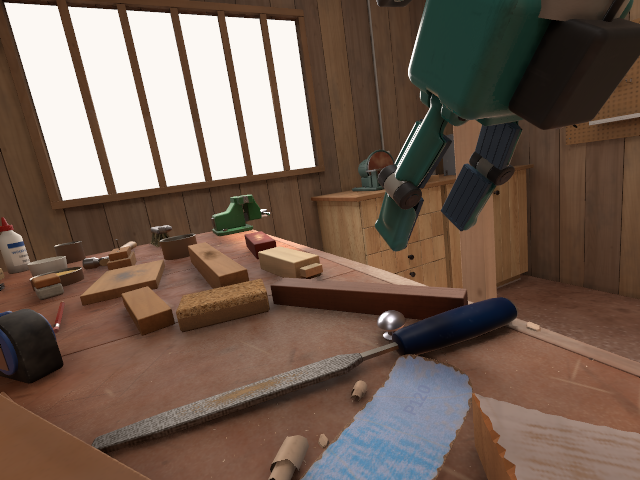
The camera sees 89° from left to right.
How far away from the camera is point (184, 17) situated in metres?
1.885

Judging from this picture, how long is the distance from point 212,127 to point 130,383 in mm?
1967

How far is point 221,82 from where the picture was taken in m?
2.010

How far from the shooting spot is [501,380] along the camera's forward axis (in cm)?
23.5

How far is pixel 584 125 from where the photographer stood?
2088 millimetres

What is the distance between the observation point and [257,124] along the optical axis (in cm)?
213.4

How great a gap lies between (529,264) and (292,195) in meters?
1.985

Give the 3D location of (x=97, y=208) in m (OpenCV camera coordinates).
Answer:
(-1.212, -0.172, 1.780)

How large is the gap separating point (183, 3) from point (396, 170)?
221.5 centimetres

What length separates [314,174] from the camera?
7.565 feet

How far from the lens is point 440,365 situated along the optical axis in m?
0.237

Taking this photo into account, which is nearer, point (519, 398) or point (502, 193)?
point (519, 398)

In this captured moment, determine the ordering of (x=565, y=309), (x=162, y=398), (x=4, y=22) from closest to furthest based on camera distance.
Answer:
(x=162, y=398), (x=4, y=22), (x=565, y=309)

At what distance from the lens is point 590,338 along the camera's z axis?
1.725 meters

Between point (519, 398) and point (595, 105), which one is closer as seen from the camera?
point (595, 105)

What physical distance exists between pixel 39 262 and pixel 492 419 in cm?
110.2

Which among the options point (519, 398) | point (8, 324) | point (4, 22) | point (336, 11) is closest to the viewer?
point (519, 398)

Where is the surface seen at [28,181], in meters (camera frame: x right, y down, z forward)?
(-1.465, -0.294, 1.642)

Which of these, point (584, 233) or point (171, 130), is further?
point (584, 233)

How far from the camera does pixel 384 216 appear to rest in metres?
0.212

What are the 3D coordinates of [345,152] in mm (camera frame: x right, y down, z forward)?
(187, -640, 2392)

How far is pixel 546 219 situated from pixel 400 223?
2.784m

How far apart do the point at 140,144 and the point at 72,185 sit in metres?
0.410
